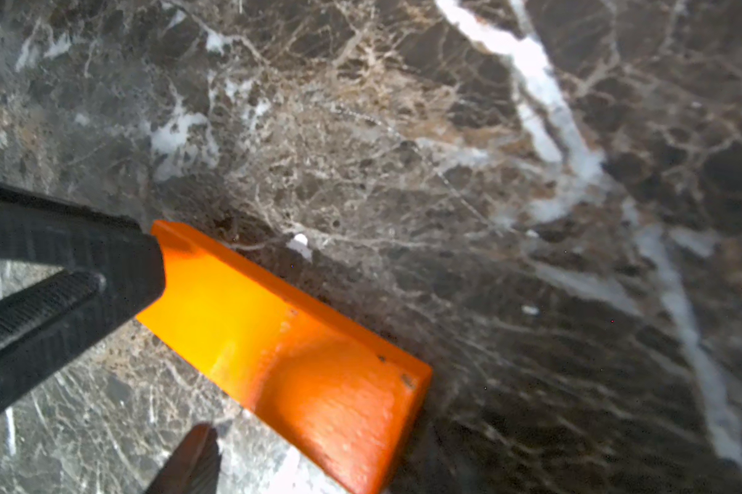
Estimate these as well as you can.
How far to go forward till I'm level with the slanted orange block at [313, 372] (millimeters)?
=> 8 mm
